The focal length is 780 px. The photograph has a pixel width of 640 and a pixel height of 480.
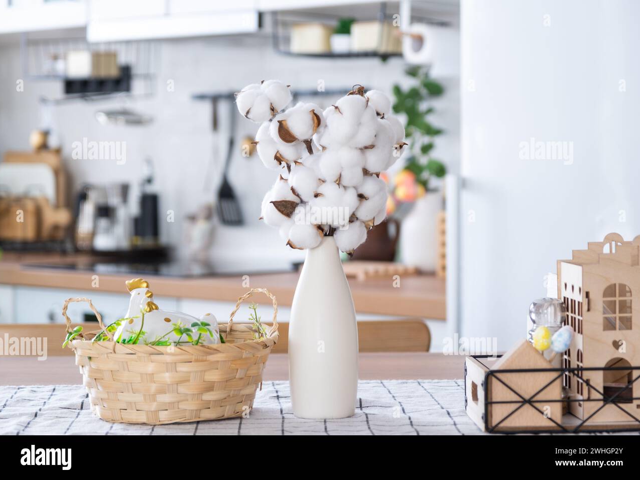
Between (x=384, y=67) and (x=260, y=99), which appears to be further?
(x=384, y=67)

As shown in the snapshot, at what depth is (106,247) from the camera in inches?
117

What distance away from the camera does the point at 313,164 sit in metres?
0.79

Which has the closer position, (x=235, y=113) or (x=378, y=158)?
(x=378, y=158)

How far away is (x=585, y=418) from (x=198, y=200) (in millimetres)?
2480

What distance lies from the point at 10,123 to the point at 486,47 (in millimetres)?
2391

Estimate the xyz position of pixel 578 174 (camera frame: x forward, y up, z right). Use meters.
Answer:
(1.71, 0.14, 0.57)

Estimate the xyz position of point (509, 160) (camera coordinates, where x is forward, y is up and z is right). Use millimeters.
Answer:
(1775, 180, 433)

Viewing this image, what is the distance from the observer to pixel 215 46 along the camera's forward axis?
3007mm

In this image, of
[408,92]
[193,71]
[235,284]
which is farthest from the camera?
[193,71]

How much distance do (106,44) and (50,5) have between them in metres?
0.57

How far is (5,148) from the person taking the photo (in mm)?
3447

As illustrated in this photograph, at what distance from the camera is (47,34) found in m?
3.00

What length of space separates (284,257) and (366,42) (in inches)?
35.0

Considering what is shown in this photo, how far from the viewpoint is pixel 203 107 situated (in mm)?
3052

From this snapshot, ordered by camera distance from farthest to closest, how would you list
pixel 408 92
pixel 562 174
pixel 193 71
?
pixel 193 71
pixel 408 92
pixel 562 174

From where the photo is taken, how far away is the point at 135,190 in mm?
3215

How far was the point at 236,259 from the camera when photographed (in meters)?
2.97

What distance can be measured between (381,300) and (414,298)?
93mm

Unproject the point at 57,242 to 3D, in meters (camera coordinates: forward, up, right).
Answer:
(3.22, -0.01, -1.08)

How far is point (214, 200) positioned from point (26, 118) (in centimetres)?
101

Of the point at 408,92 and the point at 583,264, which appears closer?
the point at 583,264

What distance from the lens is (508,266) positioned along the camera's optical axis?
70.4 inches
